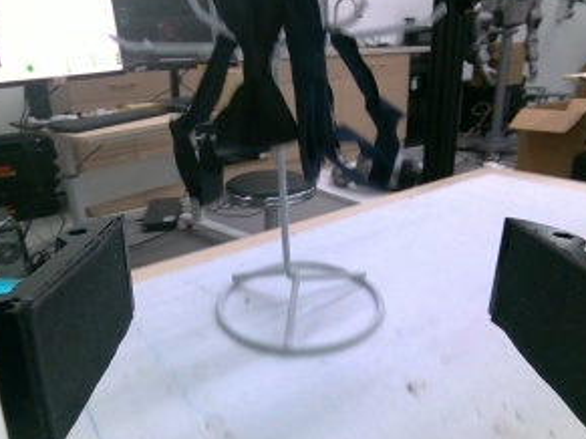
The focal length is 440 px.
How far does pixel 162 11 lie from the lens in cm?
174.6

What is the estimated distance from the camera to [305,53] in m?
0.223

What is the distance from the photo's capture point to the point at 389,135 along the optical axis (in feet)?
0.903

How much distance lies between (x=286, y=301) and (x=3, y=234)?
139.2 cm

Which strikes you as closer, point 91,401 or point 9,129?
point 91,401

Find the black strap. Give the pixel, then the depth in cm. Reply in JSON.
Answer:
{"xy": [262, 87], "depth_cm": 23.5}

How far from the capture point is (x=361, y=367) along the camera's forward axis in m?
0.294

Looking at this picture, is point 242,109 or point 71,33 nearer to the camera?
point 242,109

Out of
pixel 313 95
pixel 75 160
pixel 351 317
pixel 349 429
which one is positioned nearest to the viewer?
pixel 313 95

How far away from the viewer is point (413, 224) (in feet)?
1.727

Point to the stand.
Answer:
(288, 299)

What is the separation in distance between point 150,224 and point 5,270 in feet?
2.842

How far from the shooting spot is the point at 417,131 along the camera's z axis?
12.166 feet

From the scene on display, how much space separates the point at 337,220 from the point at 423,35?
3651 millimetres

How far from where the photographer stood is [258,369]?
0.964 ft

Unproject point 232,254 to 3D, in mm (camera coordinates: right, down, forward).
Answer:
(-64, 37, 461)

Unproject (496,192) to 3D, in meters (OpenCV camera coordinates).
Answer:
(0.283, -0.038, 0.626)

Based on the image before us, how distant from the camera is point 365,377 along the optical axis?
28.5 cm

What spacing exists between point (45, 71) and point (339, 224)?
1386 mm
